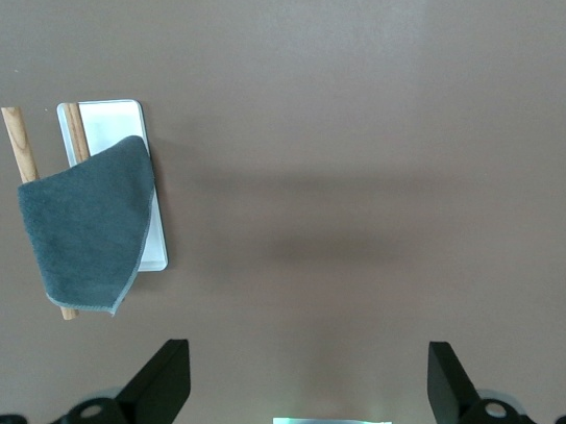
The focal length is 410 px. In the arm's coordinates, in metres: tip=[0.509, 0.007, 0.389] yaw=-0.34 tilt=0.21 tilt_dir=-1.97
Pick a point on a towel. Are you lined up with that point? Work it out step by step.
Towel: pixel (87, 213)
Spot straight below the gripper: (332, 155)
Error right in the image ≈ -0.270 m
Error up in the image ≈ -0.035 m
Image right, in the arm's axes = (cos(yaw), sin(yaw)) = (cos(-0.34), sin(-0.34)) = (0.943, -0.333)
Image up, in the arm's axes = (-sin(yaw), cos(yaw)) = (0.333, 0.943)
Move = error right * image right + error up * image up = -0.270 * (0.943, -0.333) + (-0.035) * (0.333, 0.943) = (-0.266, 0.057) m
Goal = tip + move = (0.509, 0.007) + (-0.266, 0.057) = (0.243, 0.064) m
Distance to move = sqrt((-0.266)^2 + 0.057^2) = 0.272 m
Lined up (within 0.02 m)? 0.272 >= 0.02, so no
